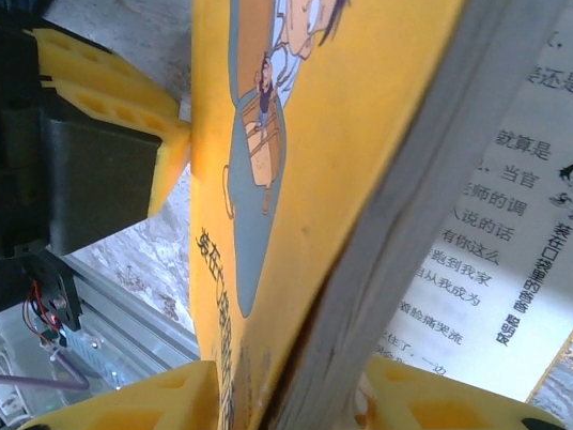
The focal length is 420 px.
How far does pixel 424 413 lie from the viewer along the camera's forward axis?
0.071 meters

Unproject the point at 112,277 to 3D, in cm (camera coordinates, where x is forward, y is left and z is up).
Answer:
(30.7, 12.9, -4.7)

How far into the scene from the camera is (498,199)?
0.112 m

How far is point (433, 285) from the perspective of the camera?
5.21 inches

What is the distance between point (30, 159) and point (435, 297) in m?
0.132

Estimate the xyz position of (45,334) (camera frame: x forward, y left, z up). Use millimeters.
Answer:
(440, 259, -128)

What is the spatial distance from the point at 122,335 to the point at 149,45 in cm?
24.4

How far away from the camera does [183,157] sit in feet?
0.540

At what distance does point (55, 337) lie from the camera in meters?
0.444

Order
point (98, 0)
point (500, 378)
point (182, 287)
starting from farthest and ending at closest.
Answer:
1. point (182, 287)
2. point (98, 0)
3. point (500, 378)

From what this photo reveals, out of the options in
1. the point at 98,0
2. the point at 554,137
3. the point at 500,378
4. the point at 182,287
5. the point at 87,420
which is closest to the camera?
the point at 87,420

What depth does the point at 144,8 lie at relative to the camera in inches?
7.05

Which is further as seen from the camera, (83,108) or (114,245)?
(114,245)

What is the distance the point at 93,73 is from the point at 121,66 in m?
0.021

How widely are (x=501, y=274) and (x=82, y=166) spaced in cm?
12.8

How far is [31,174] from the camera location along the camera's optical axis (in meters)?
0.125

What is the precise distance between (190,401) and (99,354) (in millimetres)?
369

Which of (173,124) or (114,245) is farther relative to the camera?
(114,245)

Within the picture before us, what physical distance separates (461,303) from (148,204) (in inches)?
4.47

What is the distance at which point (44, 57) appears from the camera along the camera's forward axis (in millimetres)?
137

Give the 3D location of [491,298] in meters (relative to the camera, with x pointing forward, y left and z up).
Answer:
(0.121, -0.059, -0.024)

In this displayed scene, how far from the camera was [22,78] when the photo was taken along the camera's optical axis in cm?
12.0

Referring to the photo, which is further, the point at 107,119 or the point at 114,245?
the point at 114,245
